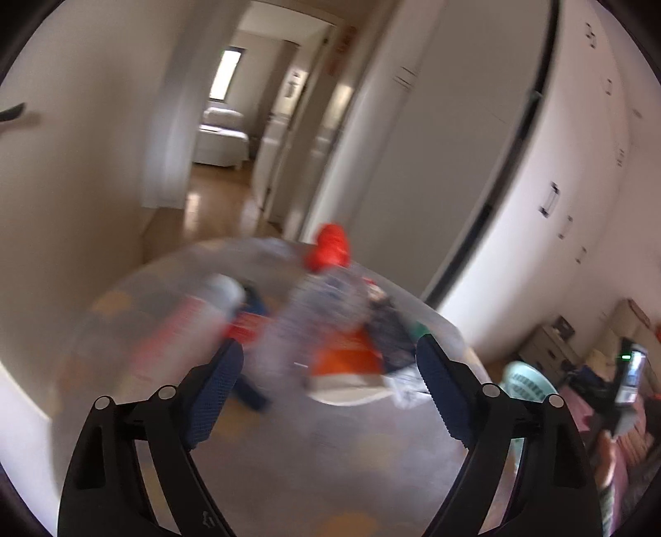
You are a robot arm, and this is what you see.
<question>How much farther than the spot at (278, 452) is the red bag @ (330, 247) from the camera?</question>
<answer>From the camera, the red bag @ (330, 247) is more distant than the spot at (278, 452) by 213mm.</answer>
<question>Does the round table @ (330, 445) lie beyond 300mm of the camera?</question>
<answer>No.</answer>
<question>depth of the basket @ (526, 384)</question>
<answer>The basket @ (526, 384) has a depth from the camera of 438mm.</answer>
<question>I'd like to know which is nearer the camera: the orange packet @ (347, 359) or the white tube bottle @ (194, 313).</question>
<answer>In the comparison between the orange packet @ (347, 359) and the white tube bottle @ (194, 313), the closer to the camera is the white tube bottle.</answer>
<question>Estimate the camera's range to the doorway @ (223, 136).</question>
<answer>Relative to the camera, the doorway @ (223, 136) sits at a depth of 2880mm.</answer>
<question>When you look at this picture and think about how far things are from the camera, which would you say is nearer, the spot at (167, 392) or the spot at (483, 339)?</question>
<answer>Of the spot at (167, 392) and the spot at (483, 339), the camera is closer to the spot at (167, 392).</answer>
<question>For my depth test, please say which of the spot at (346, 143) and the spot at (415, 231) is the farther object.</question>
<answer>Of the spot at (346, 143) and the spot at (415, 231), the one sitting further away is the spot at (346, 143).</answer>
